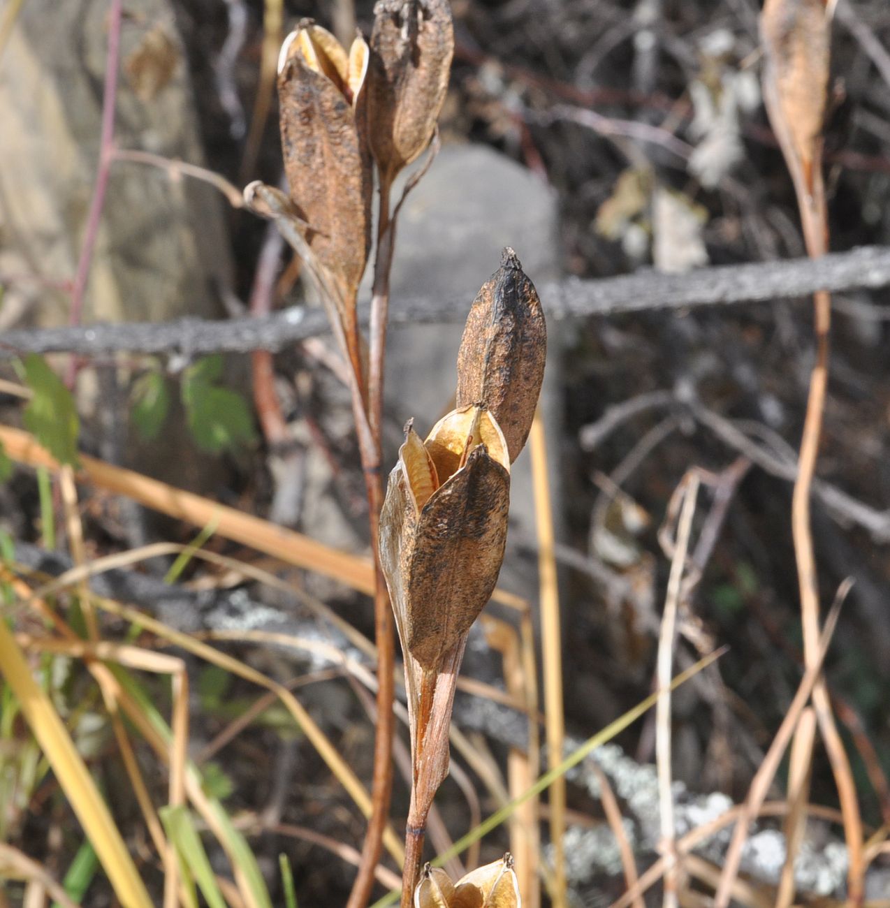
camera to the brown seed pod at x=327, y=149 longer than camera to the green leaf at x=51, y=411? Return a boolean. false
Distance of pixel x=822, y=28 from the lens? about 26.9 cm
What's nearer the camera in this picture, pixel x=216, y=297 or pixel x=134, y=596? pixel x=134, y=596
